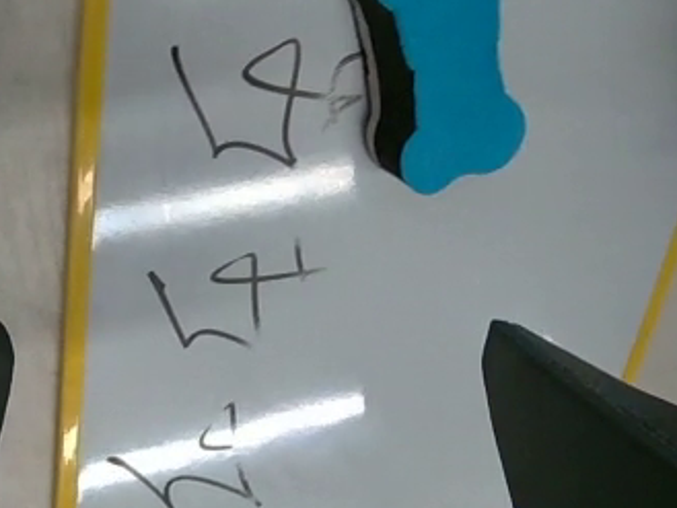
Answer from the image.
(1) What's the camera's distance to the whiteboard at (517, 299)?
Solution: About 27.5 centimetres from the camera.
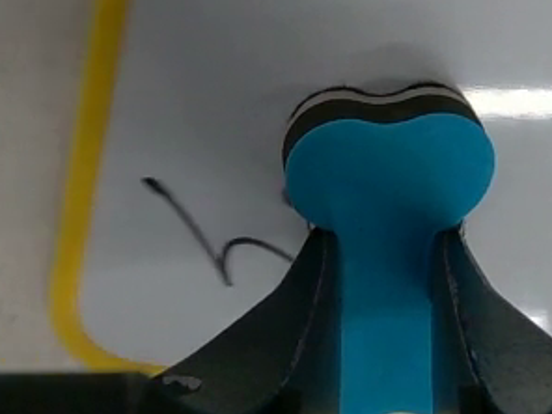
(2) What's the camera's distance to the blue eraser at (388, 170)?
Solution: About 13.0 centimetres from the camera.
